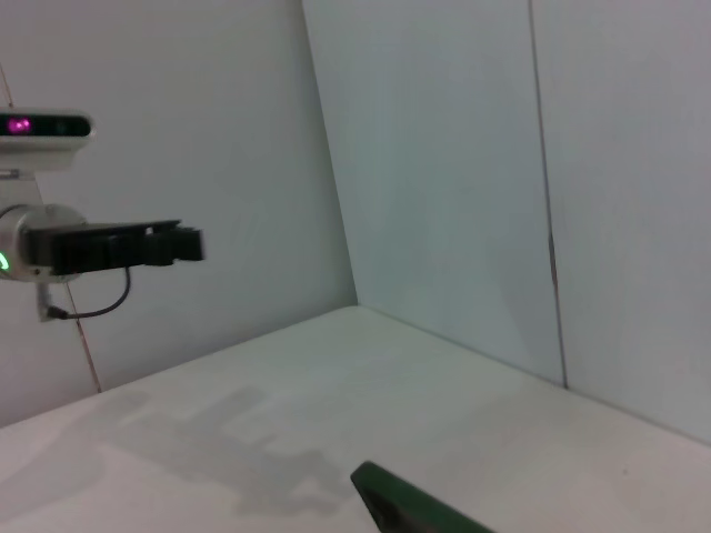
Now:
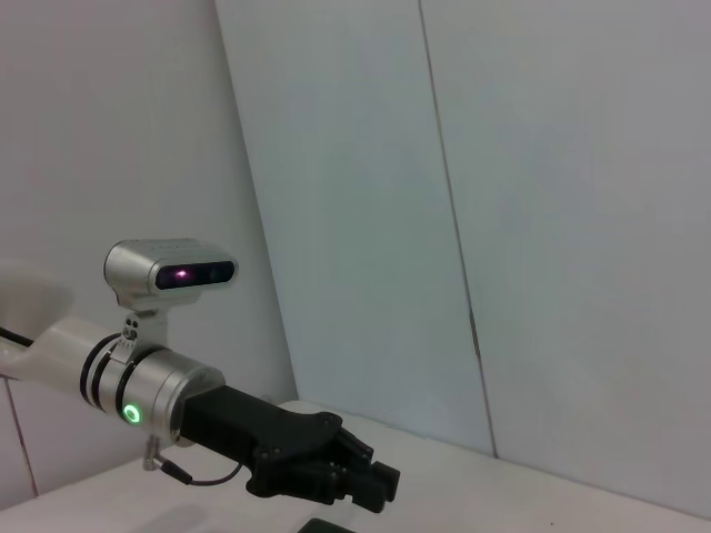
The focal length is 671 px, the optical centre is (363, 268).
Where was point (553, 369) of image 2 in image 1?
[642, 305]
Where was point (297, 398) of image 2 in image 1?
[356, 303]
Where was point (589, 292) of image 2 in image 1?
[696, 225]
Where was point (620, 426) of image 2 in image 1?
out of view
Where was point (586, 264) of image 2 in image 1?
[696, 193]
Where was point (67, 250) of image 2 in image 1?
[119, 147]
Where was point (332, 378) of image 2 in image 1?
[393, 287]
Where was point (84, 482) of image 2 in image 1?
[146, 380]
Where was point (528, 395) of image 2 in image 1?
[608, 330]
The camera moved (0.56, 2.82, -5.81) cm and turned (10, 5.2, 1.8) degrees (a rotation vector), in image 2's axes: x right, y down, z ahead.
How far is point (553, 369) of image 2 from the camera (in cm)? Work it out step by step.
Same point in image 1: (642, 305)
Lens distortion: small
Without the rotation = (642, 305) rotated by (-10, -5.2, -1.8) degrees = (581, 414)
Parallax in y = 414 - 369 = 45 px
Pixels from centre = 414 - 268 = 146 px
Depth = (focal length × move down - pixels from centre × move ahead) / parallax = (671 × 2.82 - 146 × (-5.81)) / 45 = (1892.22 - (-848.26)) / 45 = 2740.48 / 45 = 60.9 cm
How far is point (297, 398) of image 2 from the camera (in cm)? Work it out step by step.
Same point in image 1: (356, 303)
Lens distortion: small
Without the rotation = (356, 303) rotated by (-10, -5.2, -1.8) degrees = (297, 424)
Parallax in y = 424 - 398 = 26 px
Pixels from centre = 424 - 268 = 156 px
Depth = (focal length × move down - pixels from centre × move ahead) / parallax = (671 × 2.82 - 156 × (-5.81)) / 26 = (1892.22 - (-906.36)) / 26 = 2798.58 / 26 = 107.6 cm
